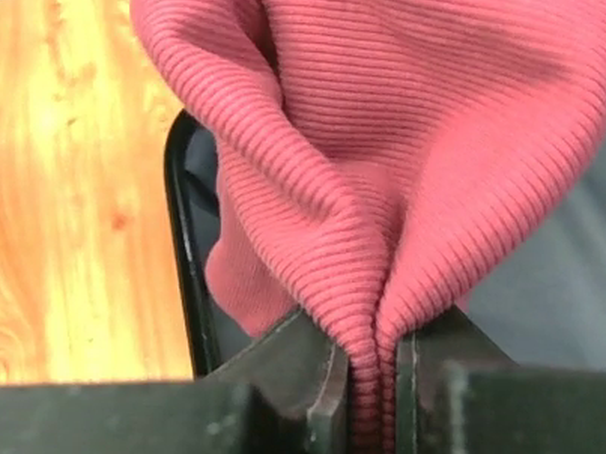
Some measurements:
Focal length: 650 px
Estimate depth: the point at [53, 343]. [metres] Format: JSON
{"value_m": 0.504}
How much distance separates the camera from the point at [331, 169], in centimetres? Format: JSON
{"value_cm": 10.2}
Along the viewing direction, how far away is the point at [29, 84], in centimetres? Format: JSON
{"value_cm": 65.4}
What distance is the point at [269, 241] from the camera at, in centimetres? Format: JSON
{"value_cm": 10.4}
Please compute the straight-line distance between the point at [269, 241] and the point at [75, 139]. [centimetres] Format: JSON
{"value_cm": 54.6}
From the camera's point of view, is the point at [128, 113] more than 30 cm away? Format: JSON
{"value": true}
